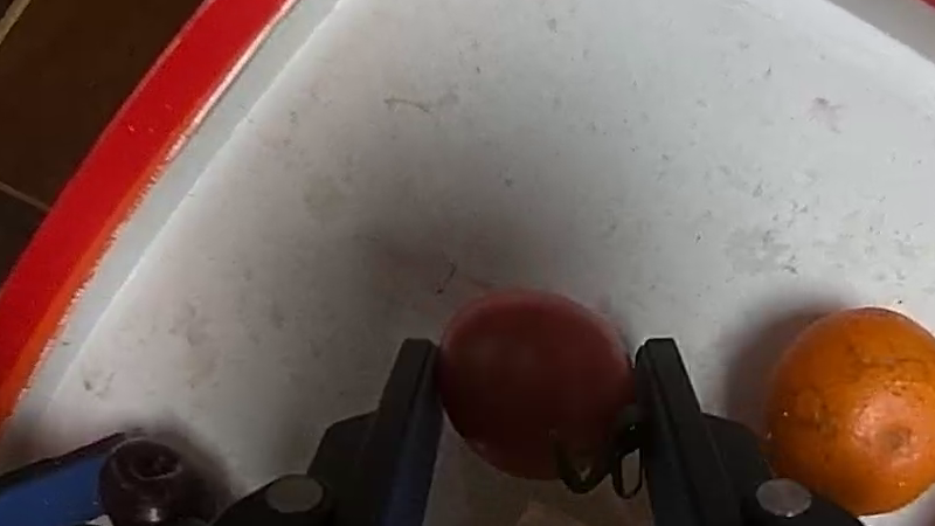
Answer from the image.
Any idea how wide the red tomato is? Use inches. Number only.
1.2
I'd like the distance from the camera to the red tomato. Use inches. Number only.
4.1
